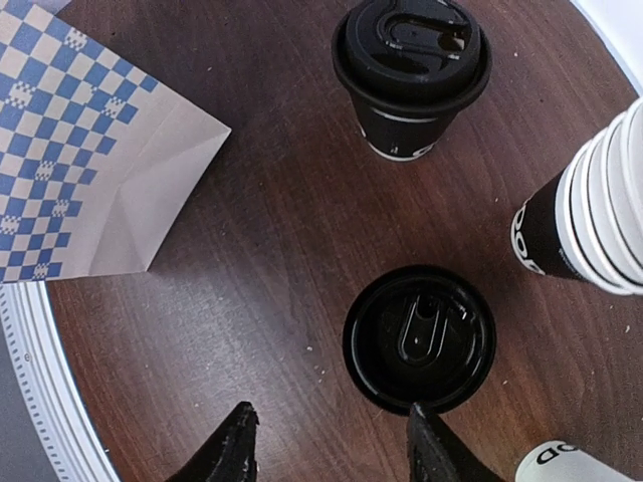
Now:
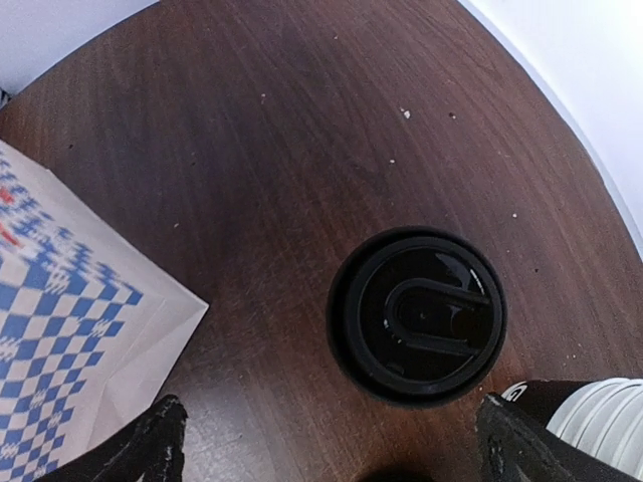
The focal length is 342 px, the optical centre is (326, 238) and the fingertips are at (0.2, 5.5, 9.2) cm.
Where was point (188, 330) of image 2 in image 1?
[207, 155]
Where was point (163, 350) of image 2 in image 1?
[180, 169]
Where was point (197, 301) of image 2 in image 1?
[219, 124]
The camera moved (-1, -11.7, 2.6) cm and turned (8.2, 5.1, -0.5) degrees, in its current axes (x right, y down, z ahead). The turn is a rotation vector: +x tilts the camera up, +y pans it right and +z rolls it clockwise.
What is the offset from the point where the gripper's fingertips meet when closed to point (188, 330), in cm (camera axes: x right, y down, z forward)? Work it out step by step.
In image 1: (207, 155)
Lens distortion: too large to triangulate
Depth ≈ 25.1 cm
Right of the camera ≈ -11.0 cm
Down from the camera ≈ 7.4 cm
Offset = (right, down, depth) - fingertips = (-11.0, 7.4, 25.1) - (0.2, 5.5, 9.2) = (-11.2, 1.9, 15.9) cm
Would closing now pinch that exact spot? no
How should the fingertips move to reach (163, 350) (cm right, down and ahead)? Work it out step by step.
In image 1: (180, 169)
Lens distortion: too large to triangulate
Depth ≈ 22.7 cm
Right of the camera ≈ -12.3 cm
Down from the camera ≈ 8.4 cm
Offset = (right, down, depth) - fingertips = (-12.3, 8.4, 22.7) - (0.2, 5.5, 9.2) = (-12.5, 2.9, 13.5) cm
Would closing now pinch that exact spot? no
